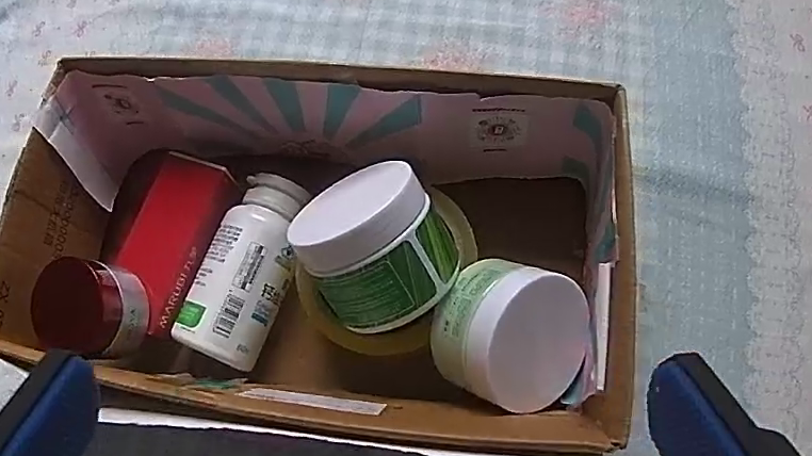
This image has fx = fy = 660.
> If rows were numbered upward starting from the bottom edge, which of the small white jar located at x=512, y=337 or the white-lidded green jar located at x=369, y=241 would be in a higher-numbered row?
The white-lidded green jar.
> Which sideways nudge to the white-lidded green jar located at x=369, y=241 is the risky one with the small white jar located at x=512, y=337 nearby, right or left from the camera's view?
Right.
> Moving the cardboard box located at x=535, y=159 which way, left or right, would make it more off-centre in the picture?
Right.
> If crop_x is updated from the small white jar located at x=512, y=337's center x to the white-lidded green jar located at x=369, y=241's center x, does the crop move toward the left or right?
Left.
